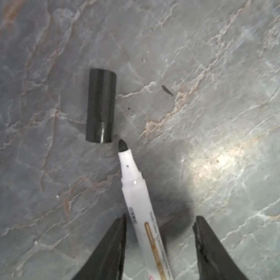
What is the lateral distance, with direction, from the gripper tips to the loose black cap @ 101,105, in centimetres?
2.6 centimetres to the left, more or less.
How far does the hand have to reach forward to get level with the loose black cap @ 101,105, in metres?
I'd say 0.016 metres.
